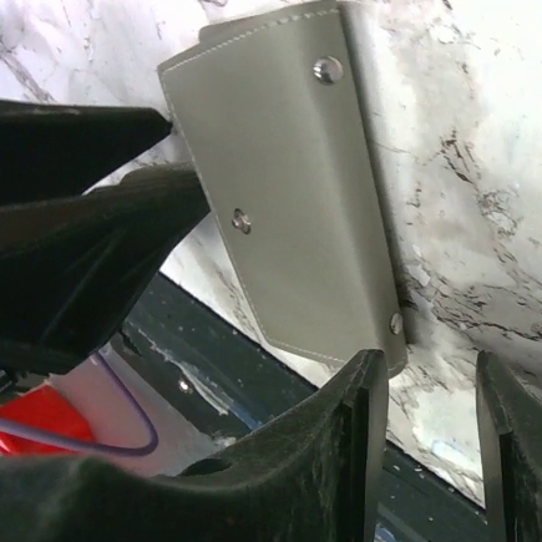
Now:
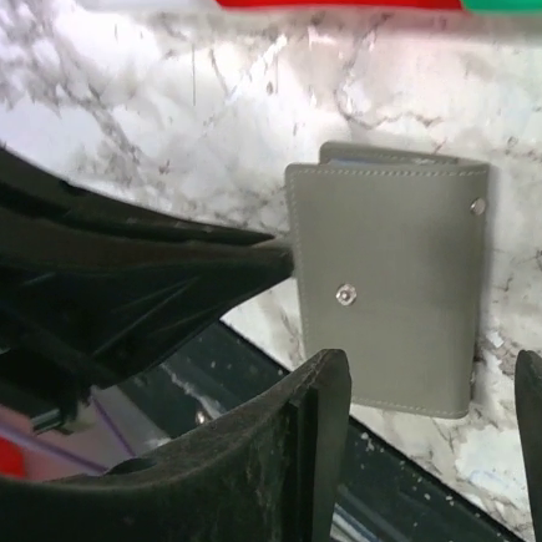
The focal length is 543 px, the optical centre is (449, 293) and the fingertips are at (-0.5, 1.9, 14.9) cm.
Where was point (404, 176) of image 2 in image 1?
[240, 39]
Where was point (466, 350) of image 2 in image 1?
[382, 287]
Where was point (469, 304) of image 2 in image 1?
[370, 222]
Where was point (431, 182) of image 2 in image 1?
[267, 38]
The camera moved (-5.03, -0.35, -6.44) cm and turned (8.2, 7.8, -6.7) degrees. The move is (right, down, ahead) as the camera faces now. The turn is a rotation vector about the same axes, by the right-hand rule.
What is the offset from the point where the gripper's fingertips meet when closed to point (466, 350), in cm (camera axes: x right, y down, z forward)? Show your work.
In image 1: (382, 287)
Lens distortion: small
Without the rotation = (382, 287) rotated by (-8.2, -7.8, 6.7) degrees = (301, 353)
Shift in x = 301 - 466 = -165 px
Pixels from centre = 301 - 449 = -148 px
Depth = (focal length × move right - pixels from centre × move ahead) / shift = (543 × (-5.03) - (-148) × (-6.44)) / (-165) = (-2731.29 - 953.12) / (-165) = -3684.41 / (-165) = 22.3 cm
Right of the camera = (x - centre x) × depth / focal length = (466 - 449) × 22.3 / 543 = 0.7 cm
Down from the camera = (y - centre y) × depth / focal length = (350 - 293) × 22.3 / 543 = 2.3 cm
Offset = (right, down, depth) - fingertips = (0.7, 2.3, 22.3) - (-0.5, 1.9, 14.9) = (1.2, 0.4, 7.4) cm
Between the fingers? no
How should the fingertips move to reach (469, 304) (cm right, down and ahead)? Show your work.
In image 1: (370, 222)
Lens distortion: small
Without the rotation = (370, 222) rotated by (-8.2, -7.8, 6.7) degrees = (298, 286)
Shift in x = 298 - 469 = -171 px
Pixels from centre = 298 - 449 = -151 px
Depth = (focal length × move right - pixels from centre × move ahead) / shift = (543 × (-5.03) - (-151) × (-6.44)) / (-171) = (-2731.29 - 972.44) / (-171) = -3703.73 / (-171) = 21.7 cm
Right of the camera = (x - centre x) × depth / focal length = (469 - 449) × 21.7 / 543 = 0.8 cm
Down from the camera = (y - centre y) × depth / focal length = (304 - 293) × 21.7 / 543 = 0.4 cm
Offset = (right, down, depth) - fingertips = (0.8, 0.4, 21.7) - (-0.5, 1.9, 14.9) = (1.3, -1.5, 6.8) cm
Between the fingers? no
